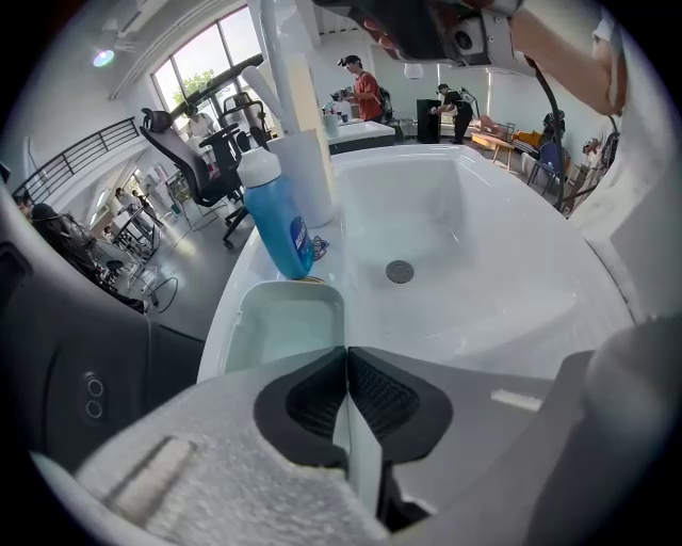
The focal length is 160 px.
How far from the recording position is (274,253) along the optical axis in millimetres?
126

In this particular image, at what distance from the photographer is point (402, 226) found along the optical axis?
0.391 metres

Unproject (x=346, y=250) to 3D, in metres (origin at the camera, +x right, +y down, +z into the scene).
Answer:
(0.005, -0.022, 0.180)

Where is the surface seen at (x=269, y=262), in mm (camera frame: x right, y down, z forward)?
(-76, -7, 157)

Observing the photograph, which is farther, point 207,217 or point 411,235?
point 207,217

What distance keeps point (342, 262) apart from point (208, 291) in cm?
120.5

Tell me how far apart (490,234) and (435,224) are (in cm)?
14.5

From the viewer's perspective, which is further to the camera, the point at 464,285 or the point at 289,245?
the point at 464,285

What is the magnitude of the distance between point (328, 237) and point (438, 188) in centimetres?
34.2

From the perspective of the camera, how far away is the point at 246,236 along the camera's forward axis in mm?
1188

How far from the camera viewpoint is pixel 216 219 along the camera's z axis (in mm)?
1575

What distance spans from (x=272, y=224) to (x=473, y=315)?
0.353 metres

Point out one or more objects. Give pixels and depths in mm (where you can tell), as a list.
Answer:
- white sink [501, 287]
- blue bottle [280, 219]: 109 mm
- small pale tray [282, 326]

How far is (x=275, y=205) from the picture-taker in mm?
101

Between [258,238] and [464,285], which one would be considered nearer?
[258,238]

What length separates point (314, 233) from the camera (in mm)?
200

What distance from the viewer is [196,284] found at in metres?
0.992

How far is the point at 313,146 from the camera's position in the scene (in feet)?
0.475
